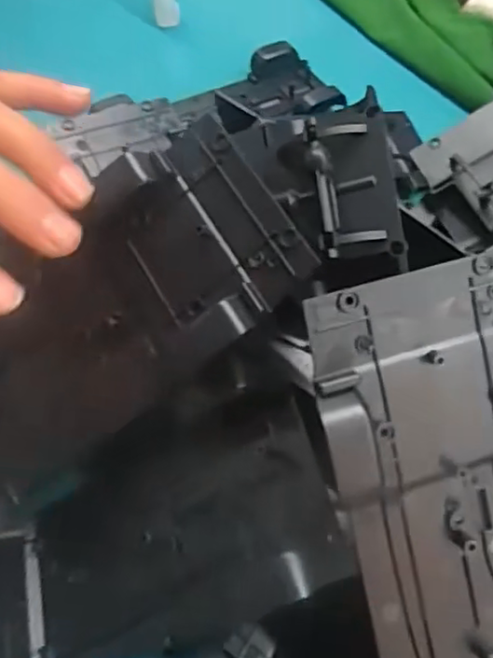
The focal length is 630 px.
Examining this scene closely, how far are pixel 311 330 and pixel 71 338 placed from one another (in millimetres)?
109

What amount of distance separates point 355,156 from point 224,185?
0.05m

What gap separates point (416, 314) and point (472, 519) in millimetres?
72

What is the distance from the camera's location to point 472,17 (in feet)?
1.51

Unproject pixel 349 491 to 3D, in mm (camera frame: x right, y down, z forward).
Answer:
(30, 45, 185)

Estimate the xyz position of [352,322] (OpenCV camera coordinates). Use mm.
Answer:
(31, -3, 184)

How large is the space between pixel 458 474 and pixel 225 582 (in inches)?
3.52

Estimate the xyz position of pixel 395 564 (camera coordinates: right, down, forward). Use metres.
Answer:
(0.047, 0.072, 0.205)

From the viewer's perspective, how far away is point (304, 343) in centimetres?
24.2

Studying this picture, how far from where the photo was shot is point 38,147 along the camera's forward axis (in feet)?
0.70

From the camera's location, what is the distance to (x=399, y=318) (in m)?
0.19

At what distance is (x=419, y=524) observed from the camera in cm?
20.4

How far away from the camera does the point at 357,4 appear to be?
49.5 cm

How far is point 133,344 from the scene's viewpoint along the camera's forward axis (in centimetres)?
23.8

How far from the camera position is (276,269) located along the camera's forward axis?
0.687ft

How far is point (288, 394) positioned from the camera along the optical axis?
23.0 cm
